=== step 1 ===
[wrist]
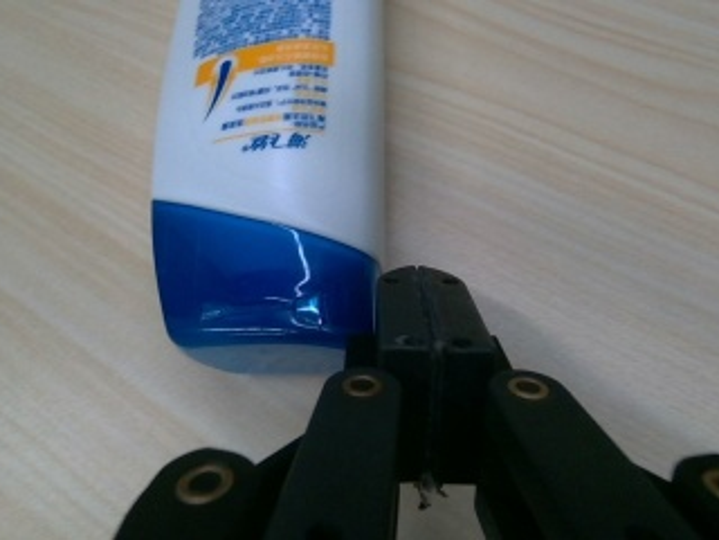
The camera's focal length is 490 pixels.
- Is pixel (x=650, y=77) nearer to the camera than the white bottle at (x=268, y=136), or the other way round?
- the white bottle at (x=268, y=136)
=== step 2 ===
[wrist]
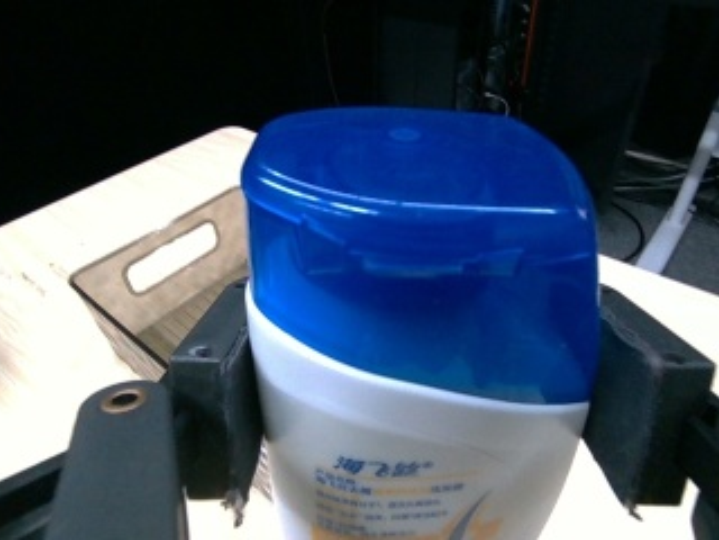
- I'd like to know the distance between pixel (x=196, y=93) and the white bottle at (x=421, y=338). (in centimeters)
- 130.3 centimeters
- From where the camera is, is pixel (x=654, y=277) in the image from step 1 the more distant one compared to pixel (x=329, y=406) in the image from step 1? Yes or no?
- yes
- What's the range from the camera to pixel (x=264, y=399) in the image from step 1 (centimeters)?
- 11.9 centimeters
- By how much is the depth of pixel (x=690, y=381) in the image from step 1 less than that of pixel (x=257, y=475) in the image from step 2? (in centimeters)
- 15.7 centimeters
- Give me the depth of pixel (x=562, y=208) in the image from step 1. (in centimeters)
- 13.1 centimeters
